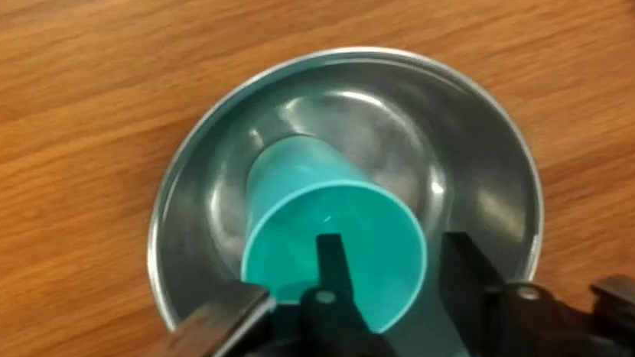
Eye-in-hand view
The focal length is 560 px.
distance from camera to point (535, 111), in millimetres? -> 218 millimetres
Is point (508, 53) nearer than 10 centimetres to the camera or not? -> no
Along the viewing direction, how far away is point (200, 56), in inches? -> 7.7 inches
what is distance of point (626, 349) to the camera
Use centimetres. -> 11.6 centimetres
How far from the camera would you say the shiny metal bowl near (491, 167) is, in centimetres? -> 18.6 centimetres
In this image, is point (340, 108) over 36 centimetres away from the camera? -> no
